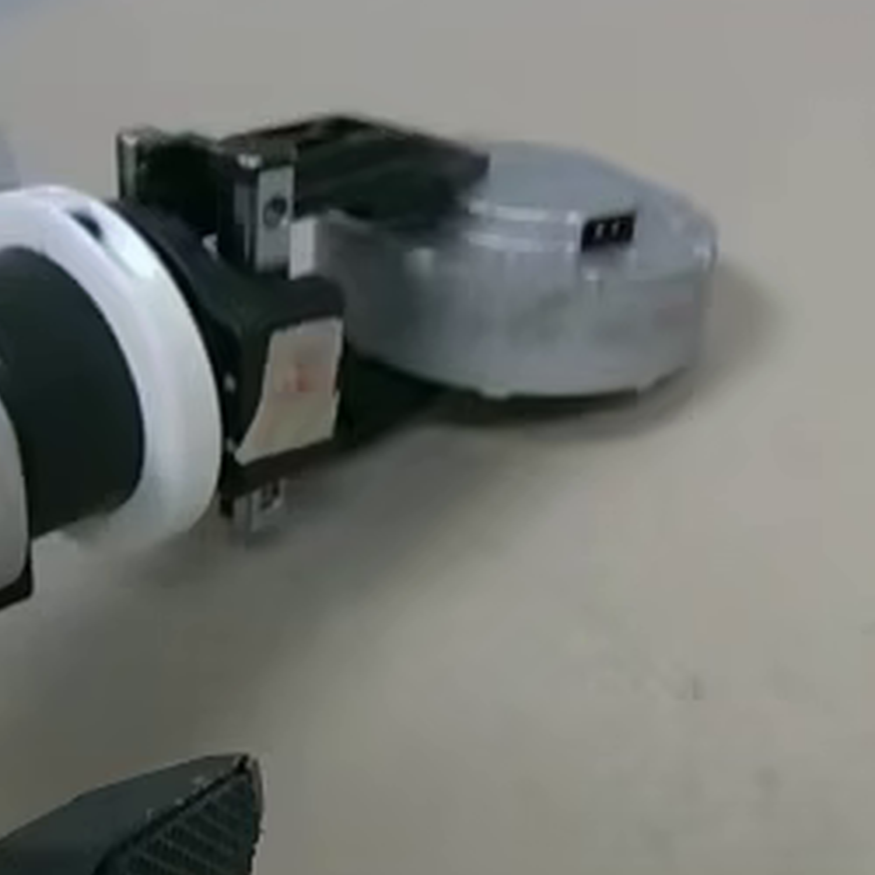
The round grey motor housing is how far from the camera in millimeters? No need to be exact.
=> 257
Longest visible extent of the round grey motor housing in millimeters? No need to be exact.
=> 76
